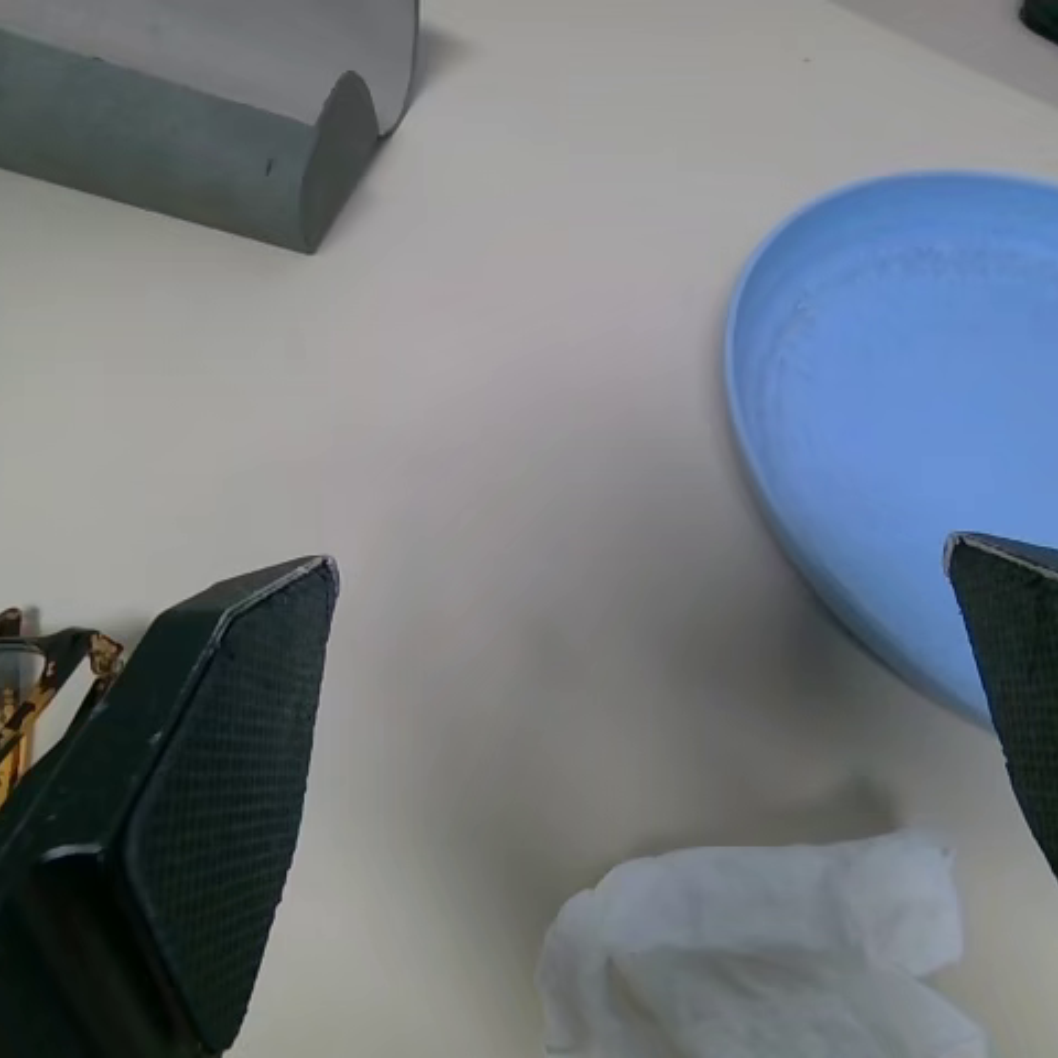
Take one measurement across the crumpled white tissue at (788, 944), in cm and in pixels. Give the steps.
Physical size ≈ 7.0 cm
Edge pixels: (543, 944), (962, 944)
Size in the image = 962 − 543 = 419 px
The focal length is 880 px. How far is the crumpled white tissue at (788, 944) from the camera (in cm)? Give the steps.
Depth = focal length × physical size / size in the image = 880 × 7.0 / 419 = 14.7 cm
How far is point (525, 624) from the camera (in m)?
0.181
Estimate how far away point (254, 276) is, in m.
0.233
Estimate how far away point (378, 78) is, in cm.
28.5
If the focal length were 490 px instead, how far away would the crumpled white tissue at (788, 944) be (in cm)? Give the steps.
Depth = focal length × physical size / size in the image = 490 × 7.0 / 419 = 8.2 cm
